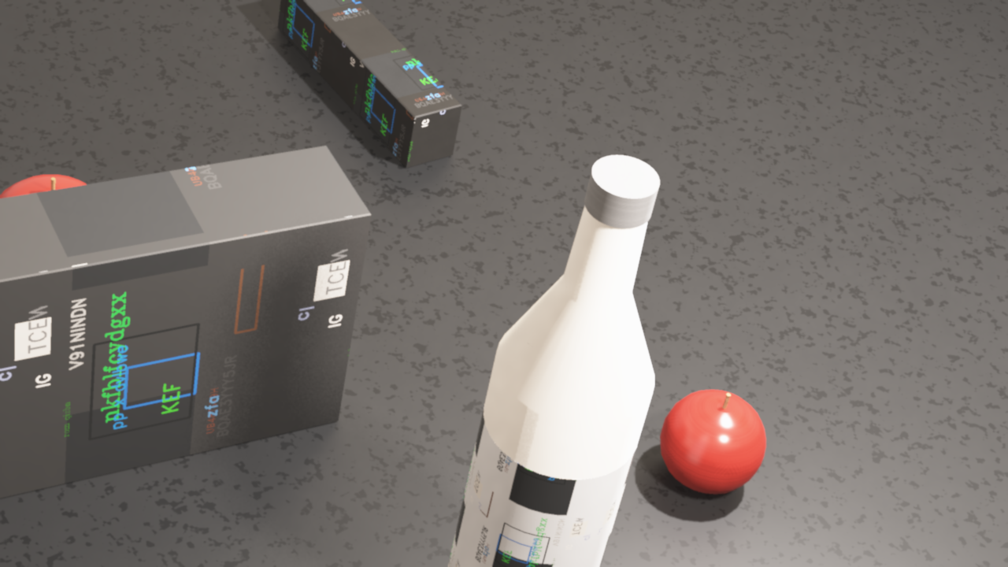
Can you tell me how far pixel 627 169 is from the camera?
2.856 ft

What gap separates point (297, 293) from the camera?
3.492ft

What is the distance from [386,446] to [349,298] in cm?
10.4

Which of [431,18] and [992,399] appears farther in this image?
[431,18]

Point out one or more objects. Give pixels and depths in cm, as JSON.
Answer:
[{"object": "bottle", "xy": [566, 397], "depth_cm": 90.8}]

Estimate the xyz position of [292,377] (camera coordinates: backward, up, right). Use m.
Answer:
(-1.107, -0.052, -0.117)

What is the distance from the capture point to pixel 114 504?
1075mm

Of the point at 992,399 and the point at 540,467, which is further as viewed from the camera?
the point at 992,399

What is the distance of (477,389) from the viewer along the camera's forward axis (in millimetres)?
1190

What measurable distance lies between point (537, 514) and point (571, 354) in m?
0.093

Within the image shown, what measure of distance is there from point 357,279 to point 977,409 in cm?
42.2

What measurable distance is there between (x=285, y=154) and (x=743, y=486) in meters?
0.331

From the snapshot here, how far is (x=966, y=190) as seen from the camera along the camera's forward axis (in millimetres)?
1432

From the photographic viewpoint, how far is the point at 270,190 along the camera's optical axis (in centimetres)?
105.1

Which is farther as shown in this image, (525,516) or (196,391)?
(196,391)

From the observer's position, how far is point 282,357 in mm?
1092

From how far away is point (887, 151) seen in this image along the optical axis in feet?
4.764

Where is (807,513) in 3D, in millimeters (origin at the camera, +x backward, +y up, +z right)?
(-1158, -133, 176)
